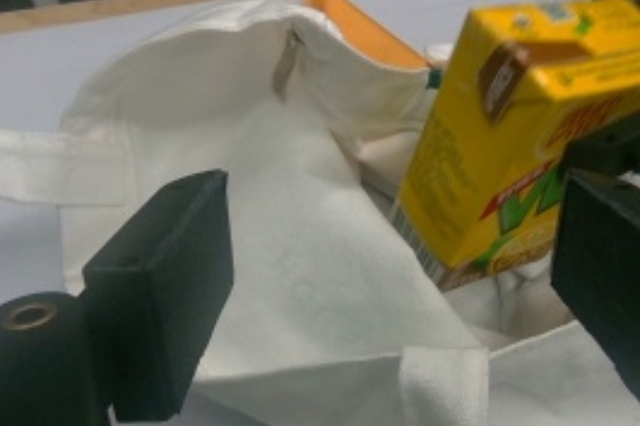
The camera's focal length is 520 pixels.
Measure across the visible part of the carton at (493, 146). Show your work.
True size ≈ 11.0 cm
Endpoints: (409, 228), (637, 7)
Size in pixels = sqrt((637 - 409)^2 + (228 - 7)^2) = 318 px
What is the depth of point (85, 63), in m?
0.35
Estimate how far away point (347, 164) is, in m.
0.22
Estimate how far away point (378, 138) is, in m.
0.25
